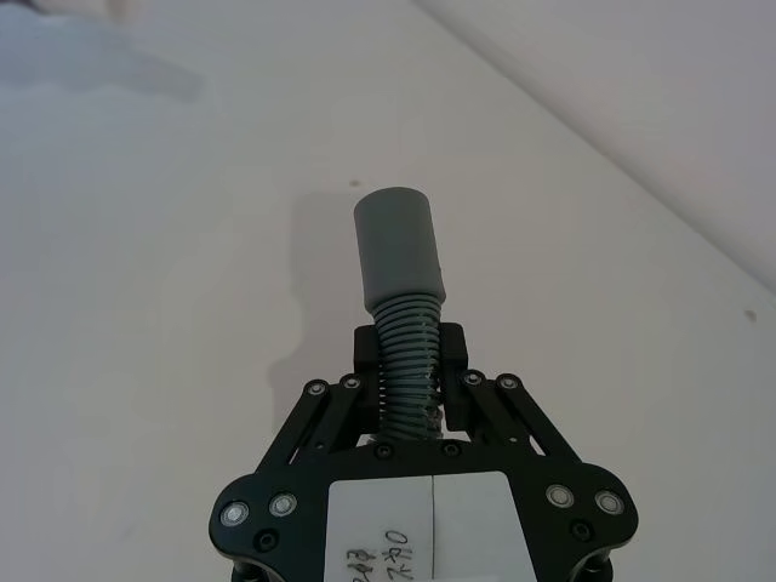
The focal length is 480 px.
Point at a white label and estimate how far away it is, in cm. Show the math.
Position in the image: (431, 524)
Edges: (327, 526), (520, 526)
Apparent span = 520 - 327 = 193 px
Actual span: about 4.0 cm
Distance from the camera = focal length * actual span / apparent span = 480 * 4.0 / 193 = 9.9 cm
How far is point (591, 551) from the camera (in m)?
0.093
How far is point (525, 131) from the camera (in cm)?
30.9
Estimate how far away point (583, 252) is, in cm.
27.2
